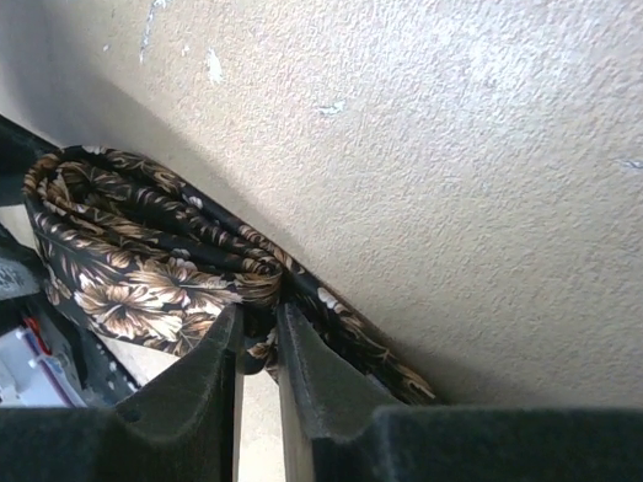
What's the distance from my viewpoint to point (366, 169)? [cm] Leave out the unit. 11
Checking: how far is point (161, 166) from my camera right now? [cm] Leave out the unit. 16
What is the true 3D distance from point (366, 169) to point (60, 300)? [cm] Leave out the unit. 11
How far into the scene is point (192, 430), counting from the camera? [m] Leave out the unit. 0.06
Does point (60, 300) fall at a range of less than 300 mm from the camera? yes
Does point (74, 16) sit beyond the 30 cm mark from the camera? no
